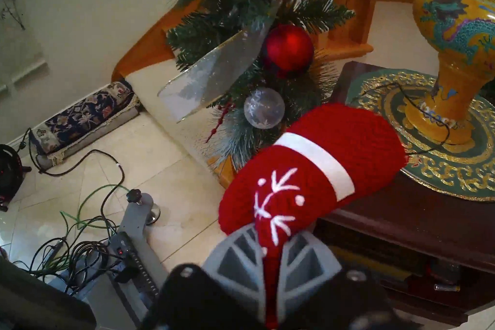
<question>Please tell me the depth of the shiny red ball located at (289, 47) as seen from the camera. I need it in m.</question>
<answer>0.324 m.</answer>
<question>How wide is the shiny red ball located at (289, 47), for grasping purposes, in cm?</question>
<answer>7.6 cm.</answer>
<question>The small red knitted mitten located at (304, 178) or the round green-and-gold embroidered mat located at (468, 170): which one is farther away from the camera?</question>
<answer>The round green-and-gold embroidered mat.</answer>
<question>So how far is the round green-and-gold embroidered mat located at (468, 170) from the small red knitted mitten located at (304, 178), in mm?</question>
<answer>247 mm.</answer>
